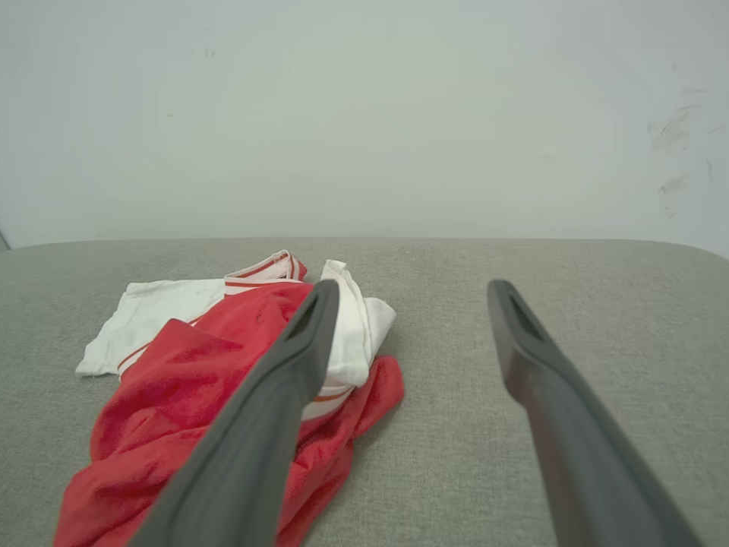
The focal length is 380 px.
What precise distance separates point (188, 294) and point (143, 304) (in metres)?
0.04

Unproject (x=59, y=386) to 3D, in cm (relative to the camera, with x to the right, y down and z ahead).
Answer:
(-23.4, 8.7, 30.7)

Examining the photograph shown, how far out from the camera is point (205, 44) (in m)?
0.62

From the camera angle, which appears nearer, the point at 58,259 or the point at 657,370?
the point at 657,370

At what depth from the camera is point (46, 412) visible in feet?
0.94

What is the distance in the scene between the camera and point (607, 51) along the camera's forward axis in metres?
0.49

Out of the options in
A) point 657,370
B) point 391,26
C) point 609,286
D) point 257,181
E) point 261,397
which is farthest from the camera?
point 257,181

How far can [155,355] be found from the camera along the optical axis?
0.721ft

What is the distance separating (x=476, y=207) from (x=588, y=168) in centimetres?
19.4

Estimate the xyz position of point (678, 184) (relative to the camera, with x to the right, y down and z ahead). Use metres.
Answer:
(0.525, -0.149, 0.552)

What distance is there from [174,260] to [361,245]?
0.24m

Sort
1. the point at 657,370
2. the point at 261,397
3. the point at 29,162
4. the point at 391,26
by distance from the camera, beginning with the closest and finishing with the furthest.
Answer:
1. the point at 261,397
2. the point at 657,370
3. the point at 391,26
4. the point at 29,162

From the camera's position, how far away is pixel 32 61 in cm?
69.0

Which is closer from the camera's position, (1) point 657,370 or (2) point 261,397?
(2) point 261,397

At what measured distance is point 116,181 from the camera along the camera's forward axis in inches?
30.33

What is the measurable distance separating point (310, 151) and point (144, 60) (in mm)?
311

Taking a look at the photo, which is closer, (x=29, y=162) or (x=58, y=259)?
(x=58, y=259)

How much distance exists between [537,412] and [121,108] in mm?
844

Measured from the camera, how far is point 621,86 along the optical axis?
510 mm

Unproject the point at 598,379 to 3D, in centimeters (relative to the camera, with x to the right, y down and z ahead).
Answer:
(16.9, 7.7, 24.9)

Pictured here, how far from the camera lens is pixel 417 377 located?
26.9 cm

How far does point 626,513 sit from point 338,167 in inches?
25.92

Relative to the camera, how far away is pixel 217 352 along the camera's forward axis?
0.750 ft
